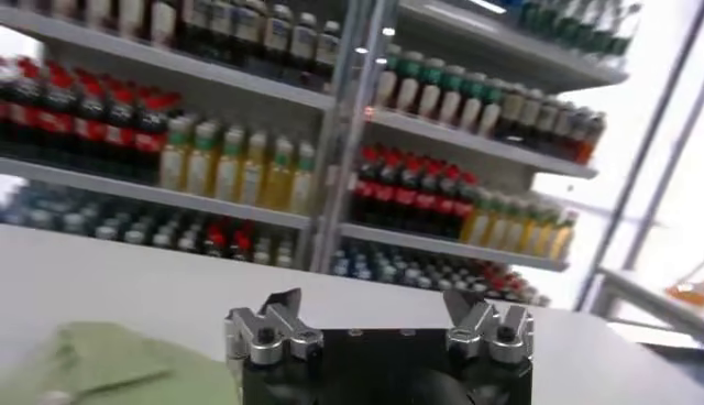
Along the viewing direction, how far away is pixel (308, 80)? 1056 millimeters
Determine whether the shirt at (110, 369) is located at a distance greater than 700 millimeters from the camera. no
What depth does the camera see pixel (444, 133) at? 1137 millimeters
